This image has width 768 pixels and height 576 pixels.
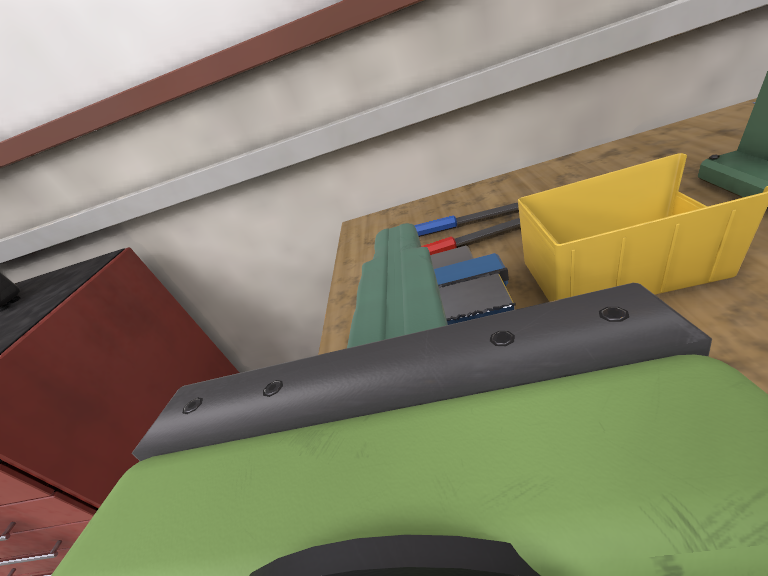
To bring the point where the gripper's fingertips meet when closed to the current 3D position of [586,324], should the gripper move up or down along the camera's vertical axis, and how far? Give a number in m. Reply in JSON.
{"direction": "down", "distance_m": 0.029}

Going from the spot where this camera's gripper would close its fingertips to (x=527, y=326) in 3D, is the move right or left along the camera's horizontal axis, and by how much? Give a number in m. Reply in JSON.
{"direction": "right", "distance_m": 0.020}

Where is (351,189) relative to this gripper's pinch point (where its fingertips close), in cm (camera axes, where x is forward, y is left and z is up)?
(80.4, 10.4, 26.5)

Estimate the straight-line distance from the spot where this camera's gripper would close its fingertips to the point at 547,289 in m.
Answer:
0.395

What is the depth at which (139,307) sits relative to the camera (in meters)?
1.006

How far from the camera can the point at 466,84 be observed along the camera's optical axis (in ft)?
2.623

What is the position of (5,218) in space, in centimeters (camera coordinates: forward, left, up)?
(102.0, 114.2, 21.0)

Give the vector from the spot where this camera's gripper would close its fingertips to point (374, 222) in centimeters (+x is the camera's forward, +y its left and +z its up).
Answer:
(73.8, 3.5, 15.6)

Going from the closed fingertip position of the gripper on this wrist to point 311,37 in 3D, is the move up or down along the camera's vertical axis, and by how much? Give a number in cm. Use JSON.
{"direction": "up", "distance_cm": 53.3}

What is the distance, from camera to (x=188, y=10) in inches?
29.20

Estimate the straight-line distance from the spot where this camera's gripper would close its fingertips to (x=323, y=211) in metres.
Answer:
0.890

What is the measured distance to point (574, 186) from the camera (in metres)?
0.519

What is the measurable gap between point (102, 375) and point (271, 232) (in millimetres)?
573

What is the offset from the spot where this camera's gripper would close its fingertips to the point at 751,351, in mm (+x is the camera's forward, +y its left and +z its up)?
(187, -394, -92)

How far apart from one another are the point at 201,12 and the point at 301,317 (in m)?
0.900

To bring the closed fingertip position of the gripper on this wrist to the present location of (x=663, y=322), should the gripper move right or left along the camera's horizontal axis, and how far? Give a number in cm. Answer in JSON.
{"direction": "right", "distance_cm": 4.0}

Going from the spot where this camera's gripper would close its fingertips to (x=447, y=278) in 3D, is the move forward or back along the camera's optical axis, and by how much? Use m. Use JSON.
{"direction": "forward", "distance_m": 0.239}

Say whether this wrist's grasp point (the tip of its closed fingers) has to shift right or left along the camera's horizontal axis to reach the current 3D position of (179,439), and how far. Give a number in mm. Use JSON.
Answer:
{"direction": "left", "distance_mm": 51}

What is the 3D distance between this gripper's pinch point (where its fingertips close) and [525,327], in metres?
0.122

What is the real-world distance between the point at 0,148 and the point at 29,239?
0.269 m
